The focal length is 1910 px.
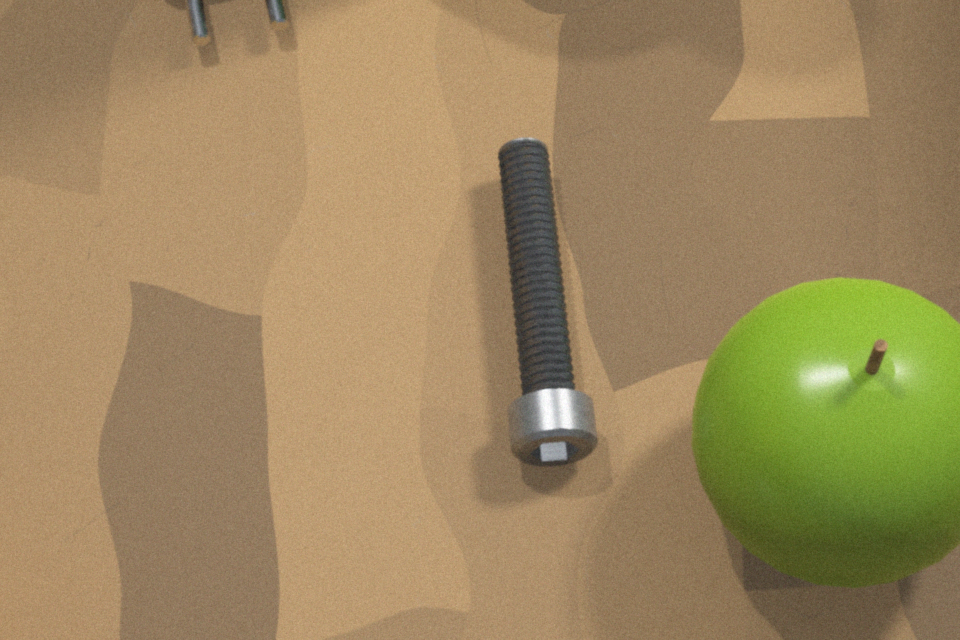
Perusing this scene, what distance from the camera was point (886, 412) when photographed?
357mm

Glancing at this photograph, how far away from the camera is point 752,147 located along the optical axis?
1.479ft

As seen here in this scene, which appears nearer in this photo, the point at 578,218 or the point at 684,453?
the point at 684,453

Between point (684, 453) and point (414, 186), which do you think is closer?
point (684, 453)

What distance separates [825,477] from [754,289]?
0.084 m

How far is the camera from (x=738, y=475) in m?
0.368

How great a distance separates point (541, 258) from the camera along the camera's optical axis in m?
0.421

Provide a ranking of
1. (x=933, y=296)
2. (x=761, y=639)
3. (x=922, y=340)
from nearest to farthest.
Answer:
(x=922, y=340), (x=761, y=639), (x=933, y=296)

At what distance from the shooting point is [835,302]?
371mm

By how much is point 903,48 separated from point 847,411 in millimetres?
139

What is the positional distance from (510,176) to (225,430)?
85 millimetres

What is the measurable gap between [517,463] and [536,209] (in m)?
0.058

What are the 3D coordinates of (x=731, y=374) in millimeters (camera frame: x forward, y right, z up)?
(372, 49, -11)

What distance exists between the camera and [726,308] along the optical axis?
43.1cm

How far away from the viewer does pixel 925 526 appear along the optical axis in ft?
1.186

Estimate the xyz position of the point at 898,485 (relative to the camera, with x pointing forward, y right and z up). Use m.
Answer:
(0.356, 0.078, -0.031)

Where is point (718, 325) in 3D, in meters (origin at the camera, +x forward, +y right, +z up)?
(0.429, 0.054, -0.001)

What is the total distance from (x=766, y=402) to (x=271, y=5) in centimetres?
16.9

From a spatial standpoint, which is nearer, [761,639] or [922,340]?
[922,340]

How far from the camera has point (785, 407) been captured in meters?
0.361

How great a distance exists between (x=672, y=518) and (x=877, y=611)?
0.047 m

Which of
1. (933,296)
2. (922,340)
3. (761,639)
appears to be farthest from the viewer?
(933,296)

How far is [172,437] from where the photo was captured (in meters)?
0.418
